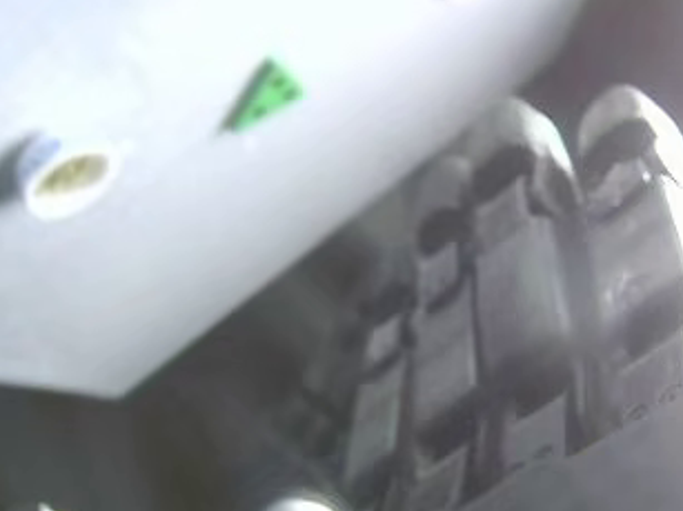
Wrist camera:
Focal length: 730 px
**Question:** Distance, the point at column 181, row 3 to the point at column 116, row 109? Measure in inches. Answer in JSON.
**Answer:** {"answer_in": 2.4}

**Question:** Tell me the distance from the camera to the point at column 179, row 405. Measure in inches. Answer in JSON.
**Answer:** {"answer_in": 31.4}

**Question:** does the camera sit more than 10 inches from the point at column 116, row 109
Answer in JSON.
**Answer:** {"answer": true}

**Question:** Depth order question: does the point at column 288, row 363 come after the point at column 181, row 3 going away from the camera? Answer in JSON.
**Answer:** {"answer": true}

